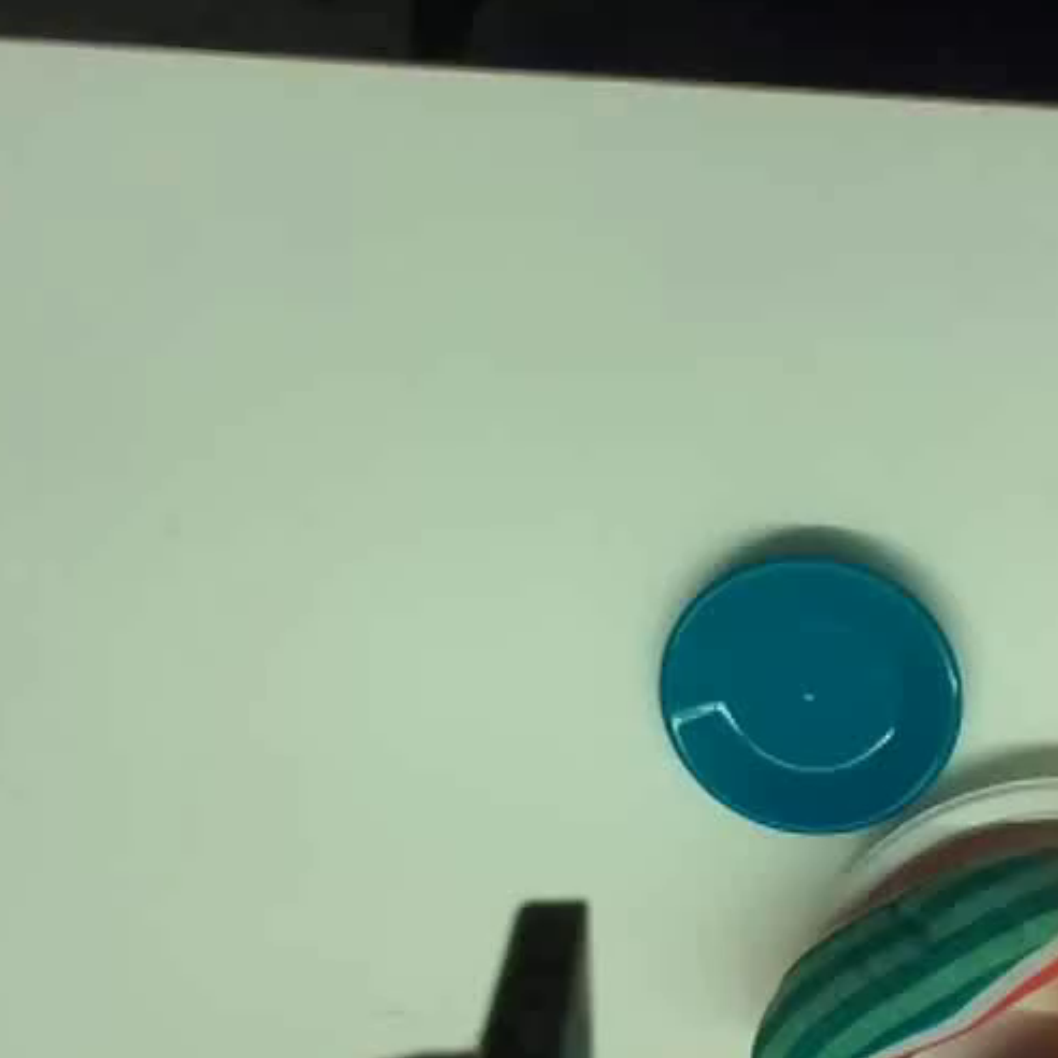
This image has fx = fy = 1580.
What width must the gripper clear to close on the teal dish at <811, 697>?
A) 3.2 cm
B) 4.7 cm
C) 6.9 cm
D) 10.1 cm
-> D)
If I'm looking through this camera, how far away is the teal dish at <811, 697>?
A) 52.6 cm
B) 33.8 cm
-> A)
